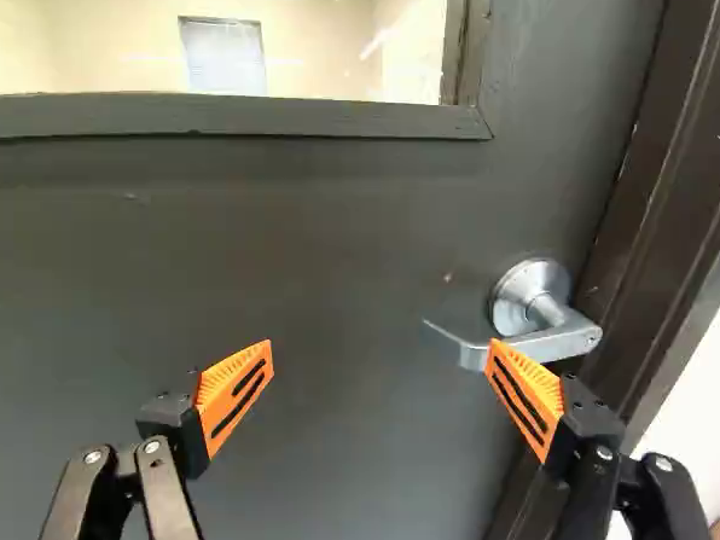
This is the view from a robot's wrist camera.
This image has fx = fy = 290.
(1) How far from the camera would you say the silver lever handle near (567, 337) is?
Solution: 21.5 centimetres
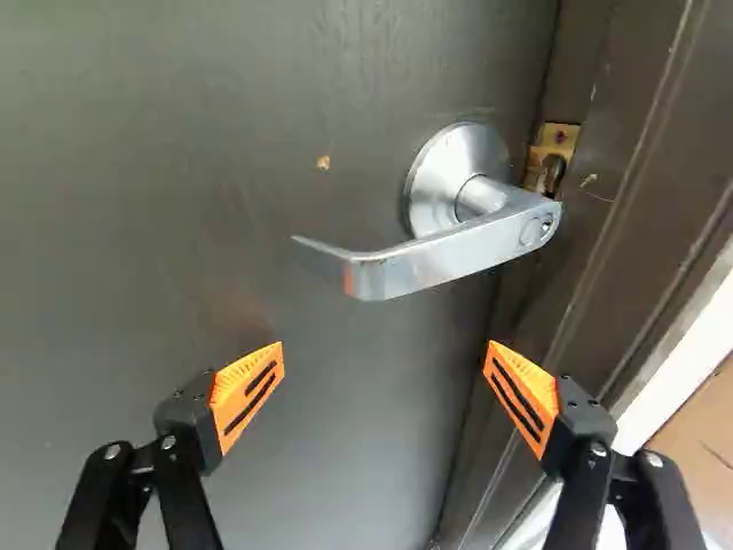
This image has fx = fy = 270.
(2) How far from the camera would you say pixel (617, 260) is?
Solution: 17.1 centimetres
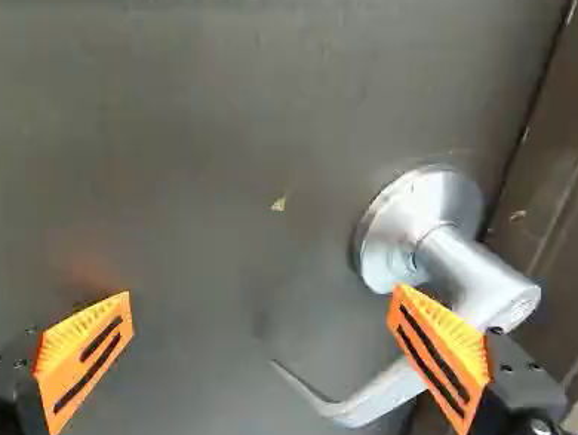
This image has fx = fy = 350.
(3) How far from the camera would you say pixel (488, 181) is?
Solution: 23.5 centimetres
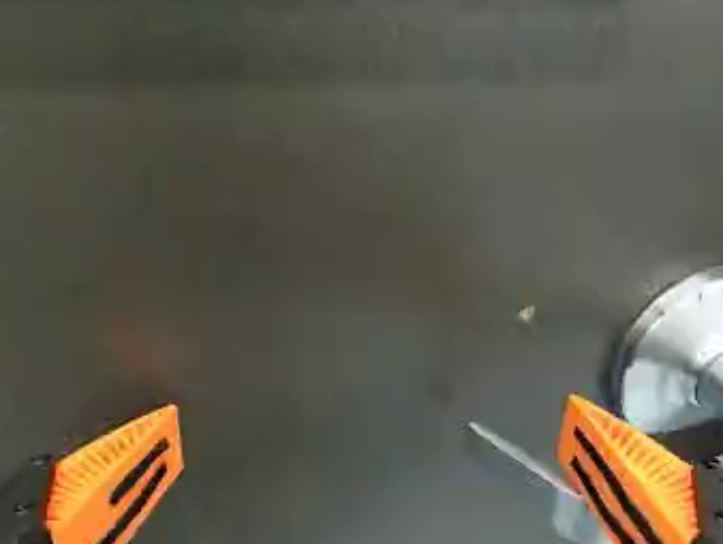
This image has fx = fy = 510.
(4) How far from the camera would you say pixel (242, 279) is?
Solution: 16.4 centimetres
